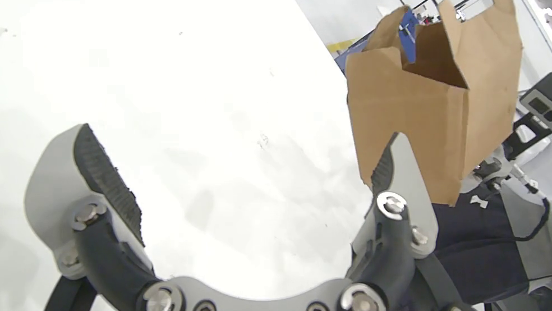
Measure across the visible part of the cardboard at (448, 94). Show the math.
Actual size ≈ 12.2 cm
Opposite edges: (350, 113), (518, 81)
Apparent size = √((518 − 350)² + (113 − 81)²) = 171 px
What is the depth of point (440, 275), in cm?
7.4
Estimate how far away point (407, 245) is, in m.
0.073
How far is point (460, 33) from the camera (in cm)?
16.2
